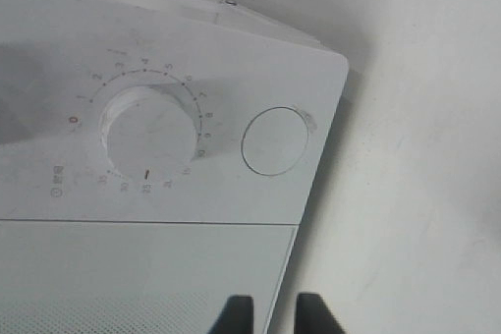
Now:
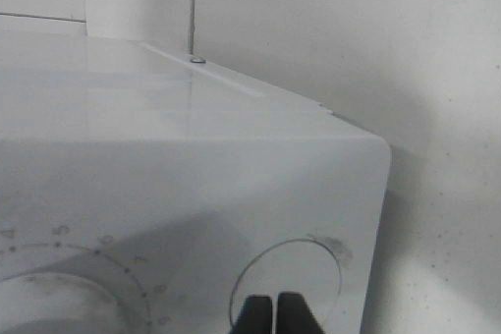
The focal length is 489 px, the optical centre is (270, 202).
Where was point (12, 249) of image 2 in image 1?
[144, 70]
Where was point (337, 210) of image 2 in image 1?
[312, 96]
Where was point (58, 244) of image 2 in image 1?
[166, 73]
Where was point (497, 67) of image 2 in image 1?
[412, 25]
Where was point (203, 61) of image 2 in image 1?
[235, 3]
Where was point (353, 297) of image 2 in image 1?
[313, 154]
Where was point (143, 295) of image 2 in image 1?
[200, 116]
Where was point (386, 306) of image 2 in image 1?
[333, 173]
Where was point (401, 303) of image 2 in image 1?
[341, 169]
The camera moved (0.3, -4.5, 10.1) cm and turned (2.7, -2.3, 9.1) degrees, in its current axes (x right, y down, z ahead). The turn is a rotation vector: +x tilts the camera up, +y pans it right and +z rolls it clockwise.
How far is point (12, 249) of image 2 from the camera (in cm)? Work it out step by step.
Same point in image 1: (144, 70)
Lens distortion: small
Corrected for the turn = (144, 70) rotated by (-2.7, 2.3, -9.1) degrees = (149, 115)
Disparity in x = 149 - 12 = 137 px
Pixels from centre = 149 - 270 = -121 px
Depth = (focal length * move right - pixels from centre * move ahead) / disparity = (489 * 0.3 - (-121) * 10.1) / 137 = (146.7 - (-1222.1)) / 137 = 1368.8 / 137 = 10.0 cm
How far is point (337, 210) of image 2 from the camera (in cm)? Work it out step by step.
Same point in image 1: (312, 96)
Lens distortion: small
Corrected for the turn = (312, 96) rotated by (-2.7, 2.3, -9.1) degrees = (316, 113)
Disparity in y = 113 - 210 = -97 px
Pixels from centre = 113 - 202 = -89 px
Depth = (focal length * move down - pixels from centre * move ahead) / disparity = (489 * (-4.5) - (-89) * 10.1) / (-97) = (-2200.5 - (-898.9)) / (-97) = -1301.6 / (-97) = 13.4 cm
